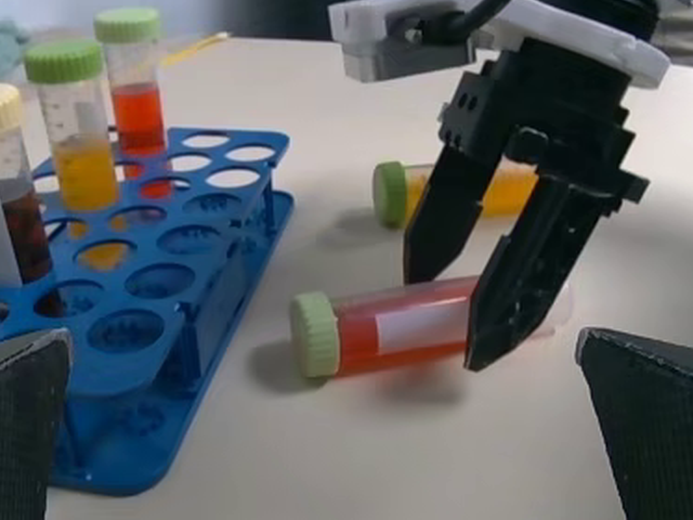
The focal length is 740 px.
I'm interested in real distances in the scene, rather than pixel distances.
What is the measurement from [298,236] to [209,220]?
0.09 metres

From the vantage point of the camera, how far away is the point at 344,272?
1.254 ft

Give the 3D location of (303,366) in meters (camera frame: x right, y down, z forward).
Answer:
(-0.017, 0.044, 0.297)

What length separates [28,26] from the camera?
898mm

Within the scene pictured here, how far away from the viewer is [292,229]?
1.398 feet

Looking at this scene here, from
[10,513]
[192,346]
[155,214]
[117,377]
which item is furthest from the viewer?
[155,214]

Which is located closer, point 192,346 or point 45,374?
point 45,374

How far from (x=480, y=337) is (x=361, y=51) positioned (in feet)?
0.37

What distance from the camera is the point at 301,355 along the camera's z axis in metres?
0.30

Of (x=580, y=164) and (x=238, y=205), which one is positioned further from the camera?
(x=238, y=205)

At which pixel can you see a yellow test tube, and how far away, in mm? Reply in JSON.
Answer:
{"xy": [396, 188], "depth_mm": 418}

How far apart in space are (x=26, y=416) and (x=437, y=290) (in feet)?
0.78

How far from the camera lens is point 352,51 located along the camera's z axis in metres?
0.27

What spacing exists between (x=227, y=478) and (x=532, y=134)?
0.525ft

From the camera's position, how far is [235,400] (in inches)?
11.50

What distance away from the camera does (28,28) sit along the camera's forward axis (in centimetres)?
89.7

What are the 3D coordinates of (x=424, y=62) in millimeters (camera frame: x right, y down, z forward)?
(28, -72, 273)

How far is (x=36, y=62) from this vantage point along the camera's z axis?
308 millimetres
